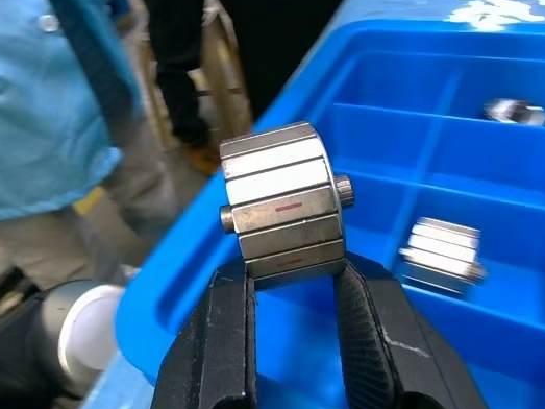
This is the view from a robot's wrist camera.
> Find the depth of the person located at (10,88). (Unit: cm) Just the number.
48.0
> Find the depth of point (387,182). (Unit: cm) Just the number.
17.1
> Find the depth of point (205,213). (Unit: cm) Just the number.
14.4
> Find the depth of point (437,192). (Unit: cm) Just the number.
16.4
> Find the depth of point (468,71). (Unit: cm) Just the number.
21.9
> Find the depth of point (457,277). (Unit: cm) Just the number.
14.5
